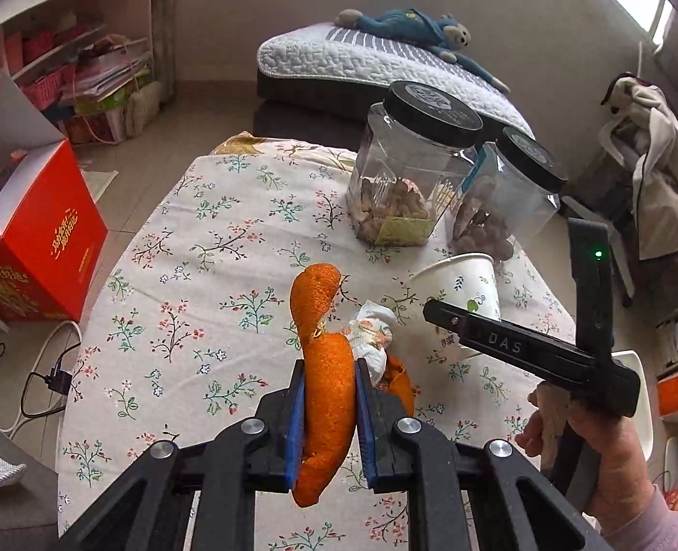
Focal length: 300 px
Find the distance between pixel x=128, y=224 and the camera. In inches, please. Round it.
23 inches.
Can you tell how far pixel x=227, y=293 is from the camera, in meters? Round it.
0.26 meters.
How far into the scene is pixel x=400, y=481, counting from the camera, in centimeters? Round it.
6 centimeters.
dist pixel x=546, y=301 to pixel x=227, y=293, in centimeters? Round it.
42 centimeters.
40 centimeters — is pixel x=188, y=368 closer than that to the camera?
Yes.
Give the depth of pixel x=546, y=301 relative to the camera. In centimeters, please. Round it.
36 centimeters.
